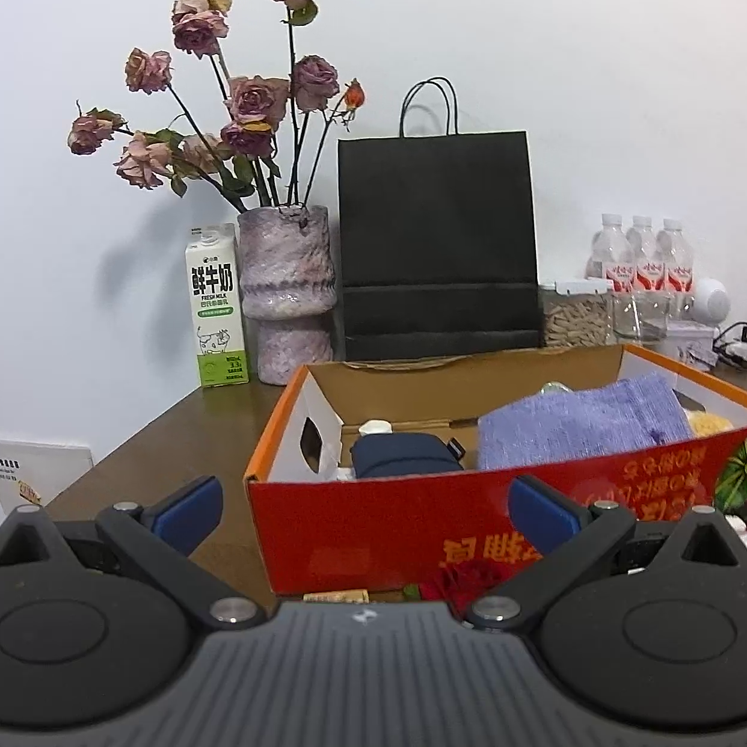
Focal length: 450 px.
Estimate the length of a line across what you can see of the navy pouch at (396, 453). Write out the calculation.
Actual span ≈ 7.4 cm
Endpoints: (350, 457), (456, 450)
Apparent span = √((456 − 350)² + (457 − 450)²) = 106 px
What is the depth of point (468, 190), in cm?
53.5
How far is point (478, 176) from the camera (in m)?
0.529
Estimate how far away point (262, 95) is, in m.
0.429
